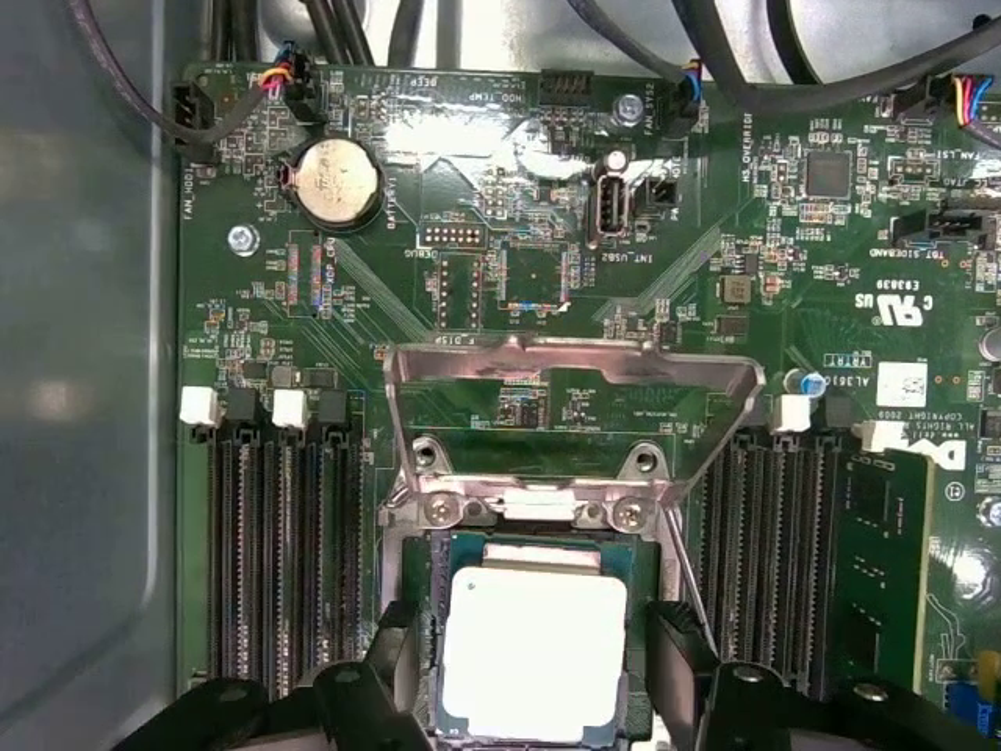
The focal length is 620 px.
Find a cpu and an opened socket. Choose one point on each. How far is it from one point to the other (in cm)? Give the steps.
Cpu: at (534, 648), depth ≈ 15.2 cm
Opened socket: at (534, 512), depth ≈ 15.4 cm
Difference in the image plane ≈ 3.3 cm
Depth difference = 15.4 - 15.2 = 0.2 cm
Straight-line distance = √(difference in the image plane² + depth difference²) = √(3.3² + 0.2²) = 3.3 cm
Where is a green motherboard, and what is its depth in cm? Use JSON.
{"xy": [516, 235], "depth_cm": 15.7}
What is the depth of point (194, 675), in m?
0.159
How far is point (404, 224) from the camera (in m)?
0.157
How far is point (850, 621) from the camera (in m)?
0.150
